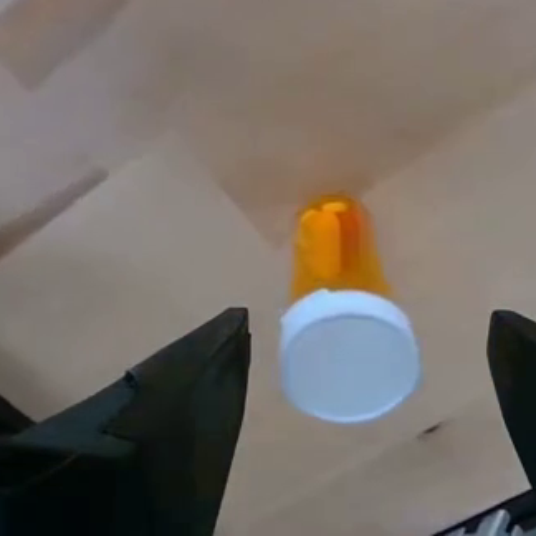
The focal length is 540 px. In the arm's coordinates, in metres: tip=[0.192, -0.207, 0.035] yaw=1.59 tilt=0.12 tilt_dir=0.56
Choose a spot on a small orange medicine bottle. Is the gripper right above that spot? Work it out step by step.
Small orange medicine bottle: at (339, 298)
Going straight down, the gripper lands at: (380, 336)
Error right in the image: about -0.009 m
Error up in the image: about 0.010 m
Image right, in the arm's axes = (cos(yaw), sin(yaw)) = (cos(1.59), sin(1.59)) = (-0.019, 1.000)
Image up, in the arm's axes = (-sin(yaw), cos(yaw)) = (-1.000, -0.019)
Move = error right * image right + error up * image up = -0.009 * (-0.019, 1.000) + 0.010 * (-1.000, -0.019) = (-0.010, -0.009) m
Goal = tip + move = (0.192, -0.207) + (-0.010, -0.009) = (0.182, -0.216) m
Distance to move = sqrt((-0.010)^2 + (-0.009)^2) = 0.013 m
Lined up (within 0.02 m)? 0.013 < 0.02, so yes
